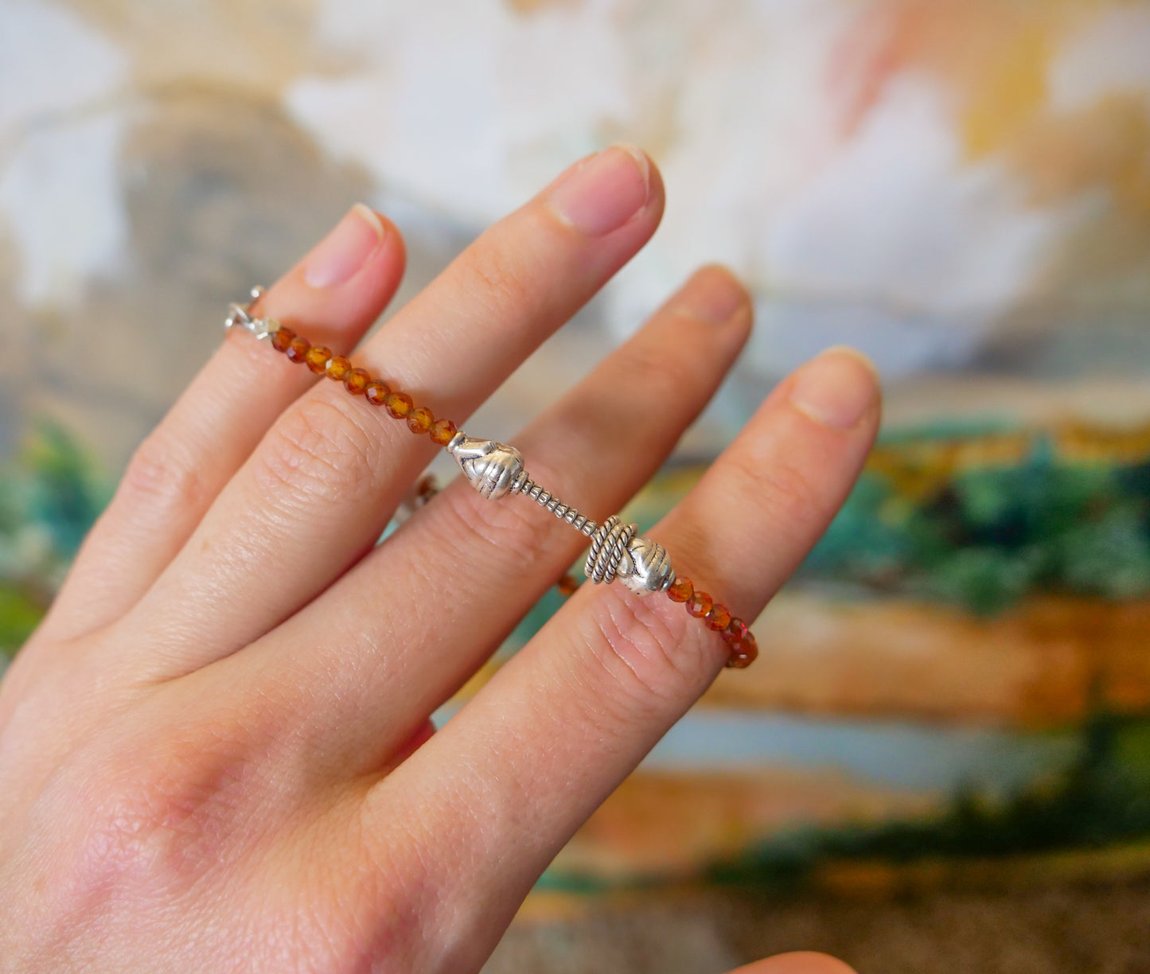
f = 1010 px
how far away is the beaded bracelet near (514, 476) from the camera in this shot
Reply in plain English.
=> Close to 10.8 cm.
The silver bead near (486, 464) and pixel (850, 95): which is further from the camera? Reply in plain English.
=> Pixel (850, 95) is further away.
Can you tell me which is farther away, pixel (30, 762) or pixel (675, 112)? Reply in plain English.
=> The more distant is pixel (675, 112).
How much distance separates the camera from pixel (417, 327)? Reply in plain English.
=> 11.3 cm from the camera.
